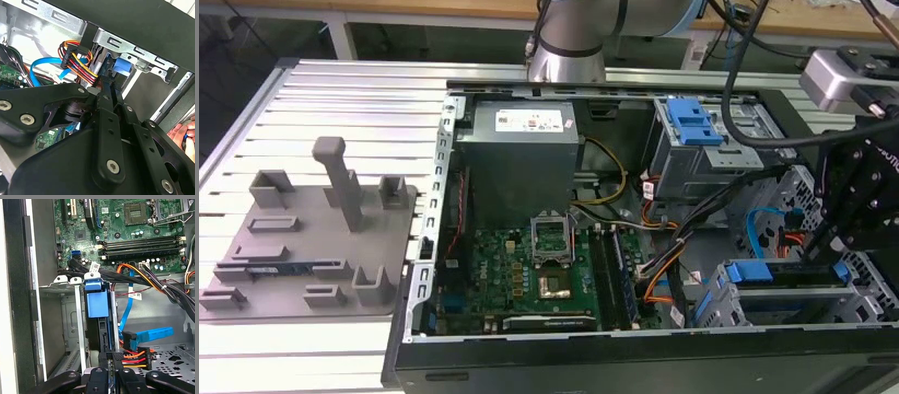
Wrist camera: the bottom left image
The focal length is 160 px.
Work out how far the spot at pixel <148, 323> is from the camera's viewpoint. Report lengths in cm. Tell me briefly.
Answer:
I'd estimate 31.8 cm.
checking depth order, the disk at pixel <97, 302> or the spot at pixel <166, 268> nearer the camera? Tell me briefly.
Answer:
Should be the disk at pixel <97, 302>.
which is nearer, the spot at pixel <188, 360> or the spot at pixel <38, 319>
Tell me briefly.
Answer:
Pretty sure it's the spot at pixel <38, 319>.
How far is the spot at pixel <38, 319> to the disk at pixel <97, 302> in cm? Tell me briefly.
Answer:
That's roughly 6.2 cm.
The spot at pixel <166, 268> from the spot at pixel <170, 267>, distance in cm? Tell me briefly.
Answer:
Straight line: 0.7 cm.
